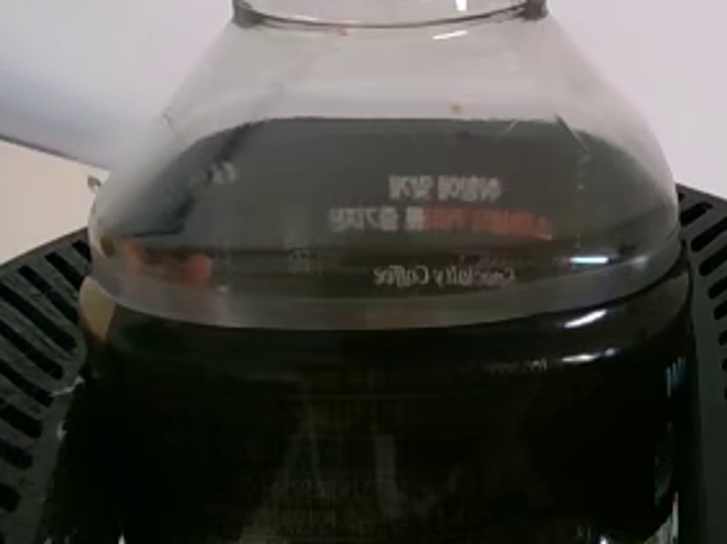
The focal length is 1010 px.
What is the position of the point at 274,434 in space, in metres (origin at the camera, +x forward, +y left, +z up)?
(0.088, 0.007, -0.014)

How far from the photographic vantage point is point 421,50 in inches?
3.66

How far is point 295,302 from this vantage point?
0.087m

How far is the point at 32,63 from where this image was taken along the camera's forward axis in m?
0.756

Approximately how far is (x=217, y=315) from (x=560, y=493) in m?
0.034

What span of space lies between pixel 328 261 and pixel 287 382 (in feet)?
0.035

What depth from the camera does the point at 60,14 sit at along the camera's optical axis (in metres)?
0.714

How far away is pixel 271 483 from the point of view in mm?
91

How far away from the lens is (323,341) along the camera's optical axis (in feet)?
0.281

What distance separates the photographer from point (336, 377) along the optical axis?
86 mm

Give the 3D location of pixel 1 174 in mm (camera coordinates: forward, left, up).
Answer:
(789, 270, 75)

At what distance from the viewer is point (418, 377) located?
8.5cm

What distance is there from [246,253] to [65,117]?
0.780 m

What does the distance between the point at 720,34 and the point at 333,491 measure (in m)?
0.904

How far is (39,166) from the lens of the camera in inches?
32.64

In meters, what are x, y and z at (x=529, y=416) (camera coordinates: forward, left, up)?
(0.087, -0.014, -0.012)
